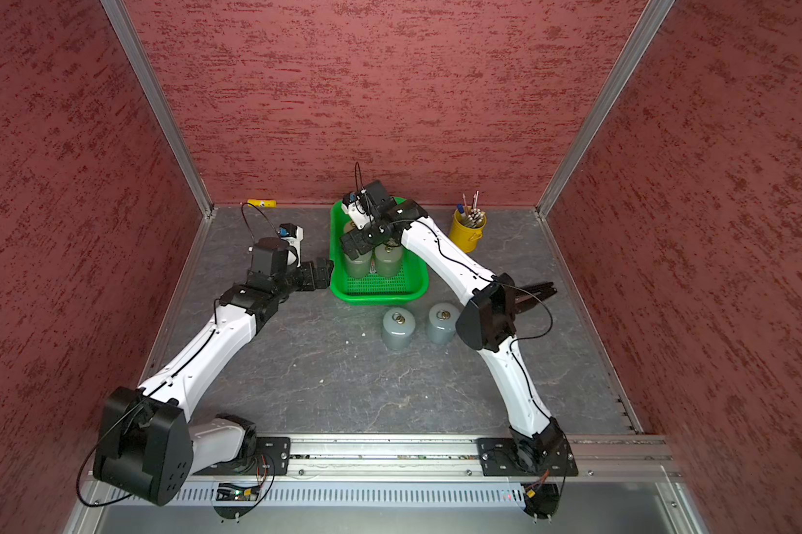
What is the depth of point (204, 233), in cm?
119.5
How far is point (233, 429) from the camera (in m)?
0.627
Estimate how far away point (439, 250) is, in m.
0.626
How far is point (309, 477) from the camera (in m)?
0.731
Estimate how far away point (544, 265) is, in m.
1.087
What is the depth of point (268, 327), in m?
0.949
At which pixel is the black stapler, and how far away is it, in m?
(539, 291), 0.998 m
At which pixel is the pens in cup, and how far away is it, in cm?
(472, 217), 97.7 cm
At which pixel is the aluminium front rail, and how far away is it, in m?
(342, 455), 0.768 m
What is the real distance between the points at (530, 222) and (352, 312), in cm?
69.7
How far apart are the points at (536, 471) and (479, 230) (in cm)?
60.2
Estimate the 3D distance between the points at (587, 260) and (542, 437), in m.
0.602
